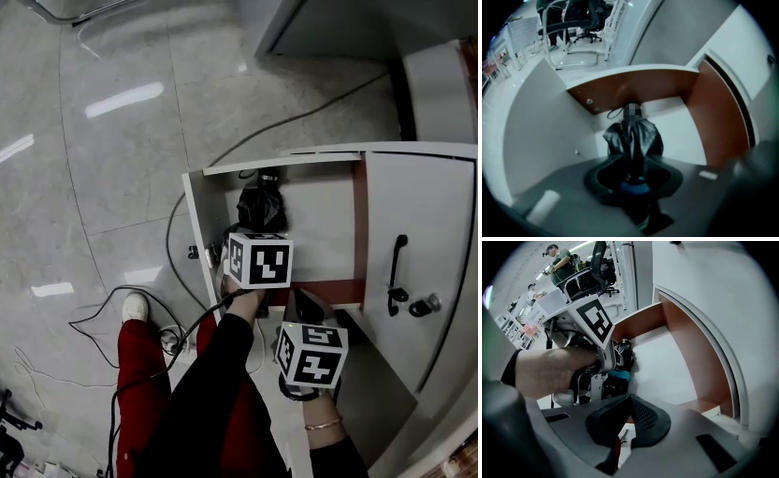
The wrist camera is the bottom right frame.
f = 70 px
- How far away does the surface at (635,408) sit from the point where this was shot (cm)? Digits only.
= 7.3
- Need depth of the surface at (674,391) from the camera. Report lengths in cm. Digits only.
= 16.1
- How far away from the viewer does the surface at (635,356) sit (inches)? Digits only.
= 10.1
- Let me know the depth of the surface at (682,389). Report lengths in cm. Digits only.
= 15.3
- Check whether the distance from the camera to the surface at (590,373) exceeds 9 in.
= Nope
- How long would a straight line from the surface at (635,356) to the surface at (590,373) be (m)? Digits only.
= 0.173
